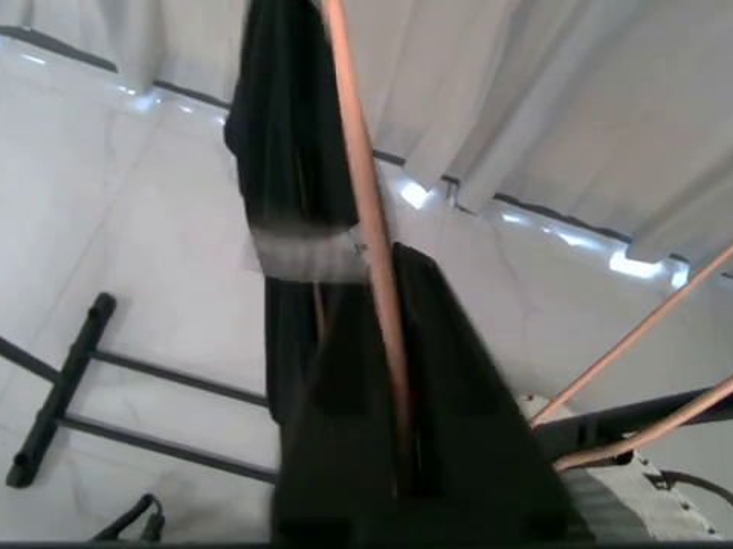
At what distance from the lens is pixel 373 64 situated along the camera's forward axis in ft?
3.780

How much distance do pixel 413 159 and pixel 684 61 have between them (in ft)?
1.966

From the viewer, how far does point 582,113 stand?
1083mm

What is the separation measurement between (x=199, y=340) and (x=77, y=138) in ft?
2.065

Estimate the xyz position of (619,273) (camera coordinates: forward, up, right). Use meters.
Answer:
(1.378, 0.002, 0.690)

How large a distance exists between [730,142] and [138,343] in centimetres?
133.0

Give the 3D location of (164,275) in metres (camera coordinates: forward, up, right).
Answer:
(1.124, -0.002, -0.469)

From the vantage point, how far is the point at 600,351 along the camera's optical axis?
4.221ft

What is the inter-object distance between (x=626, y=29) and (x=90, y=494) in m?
1.314

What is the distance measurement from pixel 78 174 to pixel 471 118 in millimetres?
947

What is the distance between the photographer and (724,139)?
1.058 m

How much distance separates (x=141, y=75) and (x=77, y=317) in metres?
0.640

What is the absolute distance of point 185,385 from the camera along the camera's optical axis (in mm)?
1040

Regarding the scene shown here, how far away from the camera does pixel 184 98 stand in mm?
1311

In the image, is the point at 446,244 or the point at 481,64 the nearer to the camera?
the point at 481,64

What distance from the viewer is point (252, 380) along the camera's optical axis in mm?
1072

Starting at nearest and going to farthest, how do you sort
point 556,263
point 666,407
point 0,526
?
point 666,407, point 0,526, point 556,263

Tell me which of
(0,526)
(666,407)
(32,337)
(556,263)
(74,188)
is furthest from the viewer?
(556,263)

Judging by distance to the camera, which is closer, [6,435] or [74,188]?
[6,435]

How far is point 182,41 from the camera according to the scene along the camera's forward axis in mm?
1200

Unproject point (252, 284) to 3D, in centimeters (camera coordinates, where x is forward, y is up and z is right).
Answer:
(116.4, -2.3, -27.1)

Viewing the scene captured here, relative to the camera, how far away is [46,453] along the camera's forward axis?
935 millimetres
